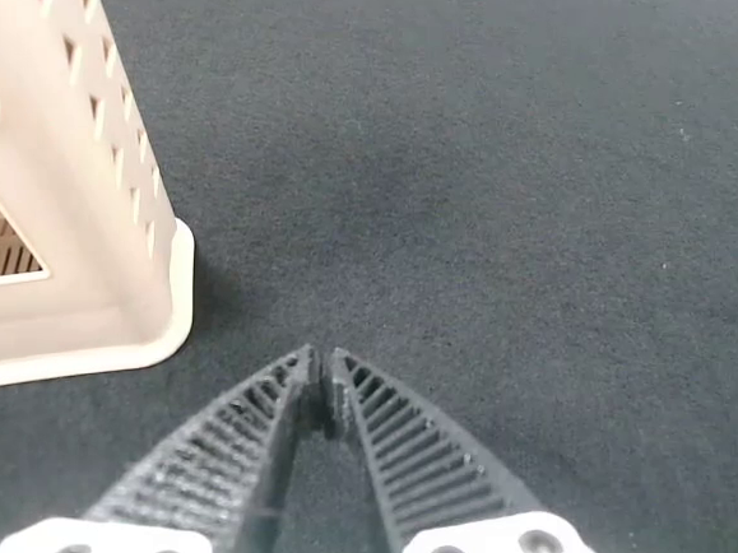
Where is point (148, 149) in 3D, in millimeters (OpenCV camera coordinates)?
(-71, -41, 184)

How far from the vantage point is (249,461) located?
0.097 m

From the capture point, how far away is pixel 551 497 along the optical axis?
0.180 meters

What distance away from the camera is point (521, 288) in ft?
0.740

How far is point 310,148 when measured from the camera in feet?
0.894

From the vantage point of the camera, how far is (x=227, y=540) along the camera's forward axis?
3.19 inches

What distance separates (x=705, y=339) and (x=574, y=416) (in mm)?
61

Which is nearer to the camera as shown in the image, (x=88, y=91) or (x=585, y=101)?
(x=88, y=91)

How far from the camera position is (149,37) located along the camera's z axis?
32.5cm

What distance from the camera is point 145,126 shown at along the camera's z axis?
28.1 centimetres

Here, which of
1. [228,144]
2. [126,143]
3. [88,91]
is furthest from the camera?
[228,144]

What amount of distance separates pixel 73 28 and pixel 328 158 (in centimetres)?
15.2

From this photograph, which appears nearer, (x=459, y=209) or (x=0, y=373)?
(x=0, y=373)

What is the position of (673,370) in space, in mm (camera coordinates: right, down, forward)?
(106, 33, 206)

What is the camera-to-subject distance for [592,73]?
30.5cm

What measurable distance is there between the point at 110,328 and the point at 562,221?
0.180 meters

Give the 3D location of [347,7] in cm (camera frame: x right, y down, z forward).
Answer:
(-1.3, -16.1, 34.3)

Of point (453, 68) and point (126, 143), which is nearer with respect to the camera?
point (126, 143)

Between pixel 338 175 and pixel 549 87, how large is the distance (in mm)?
124

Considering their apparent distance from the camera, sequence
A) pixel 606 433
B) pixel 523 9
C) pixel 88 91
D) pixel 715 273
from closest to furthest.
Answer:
pixel 88 91 → pixel 606 433 → pixel 715 273 → pixel 523 9

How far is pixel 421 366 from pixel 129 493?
0.129 m

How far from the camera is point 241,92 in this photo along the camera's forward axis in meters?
0.297

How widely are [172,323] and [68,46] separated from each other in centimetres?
10.2
